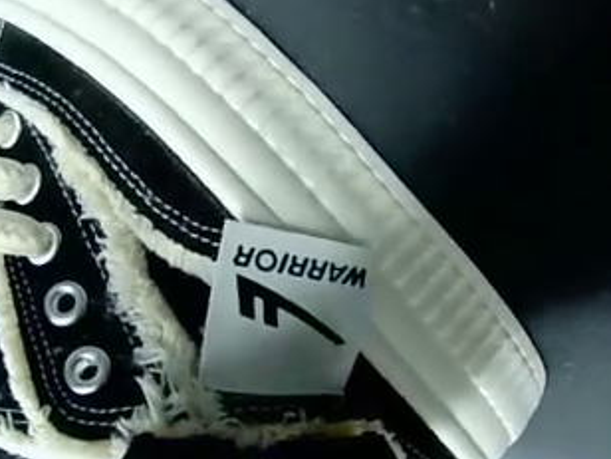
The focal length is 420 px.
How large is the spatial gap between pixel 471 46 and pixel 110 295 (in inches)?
3.52

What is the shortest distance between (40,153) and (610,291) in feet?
0.449

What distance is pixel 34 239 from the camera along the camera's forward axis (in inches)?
3.43

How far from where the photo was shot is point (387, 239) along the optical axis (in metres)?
0.093

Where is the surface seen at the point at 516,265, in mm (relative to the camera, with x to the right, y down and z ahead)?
(49, 8, 87)

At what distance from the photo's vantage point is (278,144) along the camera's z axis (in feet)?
0.290

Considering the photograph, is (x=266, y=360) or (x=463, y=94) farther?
(x=266, y=360)

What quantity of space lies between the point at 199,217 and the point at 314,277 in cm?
2.8

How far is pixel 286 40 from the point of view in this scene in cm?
8.6

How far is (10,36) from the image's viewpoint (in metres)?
0.085

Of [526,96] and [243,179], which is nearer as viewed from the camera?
[526,96]

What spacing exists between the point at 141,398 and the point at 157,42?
0.081m

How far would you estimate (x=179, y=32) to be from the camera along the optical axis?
8.3cm

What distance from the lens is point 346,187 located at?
92 mm

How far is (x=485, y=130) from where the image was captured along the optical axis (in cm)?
6.8

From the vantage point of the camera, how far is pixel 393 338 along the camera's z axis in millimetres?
93

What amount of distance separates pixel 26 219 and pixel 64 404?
0.048 meters

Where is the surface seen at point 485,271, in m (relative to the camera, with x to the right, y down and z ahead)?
(0.046, 0.010, 0.098)

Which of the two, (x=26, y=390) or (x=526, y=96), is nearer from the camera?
(x=526, y=96)

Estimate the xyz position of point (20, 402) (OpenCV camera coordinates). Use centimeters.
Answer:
(-6.8, 4.3, 7.8)

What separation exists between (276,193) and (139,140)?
0.109ft
